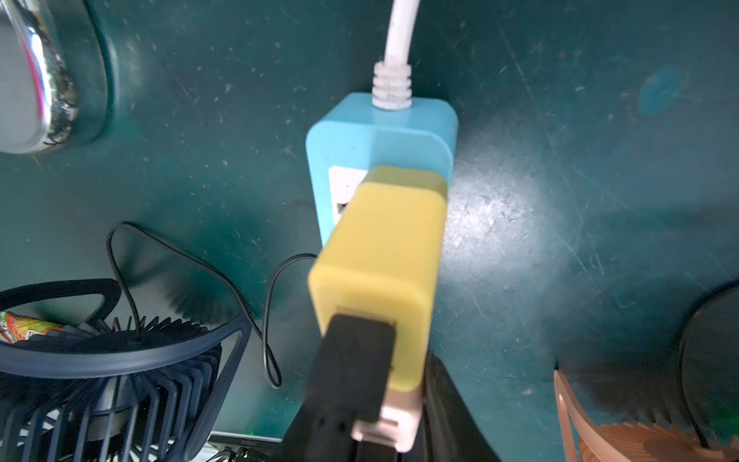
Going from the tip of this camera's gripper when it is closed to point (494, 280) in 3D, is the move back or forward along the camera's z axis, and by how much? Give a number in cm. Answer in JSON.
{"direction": "forward", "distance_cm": 5.7}

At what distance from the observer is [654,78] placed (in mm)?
92

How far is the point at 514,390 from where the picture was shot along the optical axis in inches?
7.90

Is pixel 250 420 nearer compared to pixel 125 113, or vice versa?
pixel 125 113

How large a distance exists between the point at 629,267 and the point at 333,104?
165 millimetres

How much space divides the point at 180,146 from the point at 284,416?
319 millimetres

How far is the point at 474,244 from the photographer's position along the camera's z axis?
142mm

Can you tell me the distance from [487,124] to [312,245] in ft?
0.38

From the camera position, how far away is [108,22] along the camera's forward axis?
0.12 m

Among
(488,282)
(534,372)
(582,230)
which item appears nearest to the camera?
(582,230)

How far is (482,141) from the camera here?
0.376 feet

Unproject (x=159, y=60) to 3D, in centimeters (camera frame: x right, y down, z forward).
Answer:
(-10.4, -7.6, 12.6)

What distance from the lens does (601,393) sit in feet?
0.59

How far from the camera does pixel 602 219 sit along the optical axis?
12.1 centimetres

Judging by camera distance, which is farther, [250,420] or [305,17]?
[250,420]

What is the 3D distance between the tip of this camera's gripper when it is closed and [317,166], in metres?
0.07

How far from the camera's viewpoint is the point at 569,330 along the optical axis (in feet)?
0.52

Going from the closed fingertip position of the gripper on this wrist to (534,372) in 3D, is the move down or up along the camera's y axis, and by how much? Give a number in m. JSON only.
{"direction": "down", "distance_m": 0.046}

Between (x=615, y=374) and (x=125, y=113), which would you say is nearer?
(x=125, y=113)

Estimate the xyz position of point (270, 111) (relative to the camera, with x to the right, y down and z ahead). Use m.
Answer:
(-0.050, -0.053, 0.128)

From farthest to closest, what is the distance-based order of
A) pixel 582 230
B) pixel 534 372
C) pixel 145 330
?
1. pixel 145 330
2. pixel 534 372
3. pixel 582 230

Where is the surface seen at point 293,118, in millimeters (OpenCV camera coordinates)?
(-39, -50, 127)

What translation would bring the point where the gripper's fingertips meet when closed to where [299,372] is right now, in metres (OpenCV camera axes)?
(-0.073, 0.085, 0.163)

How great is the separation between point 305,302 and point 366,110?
148 mm

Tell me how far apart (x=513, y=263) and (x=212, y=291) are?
228mm

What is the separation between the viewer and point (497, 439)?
24.4 cm

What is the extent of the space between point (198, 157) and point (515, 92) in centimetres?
16.6
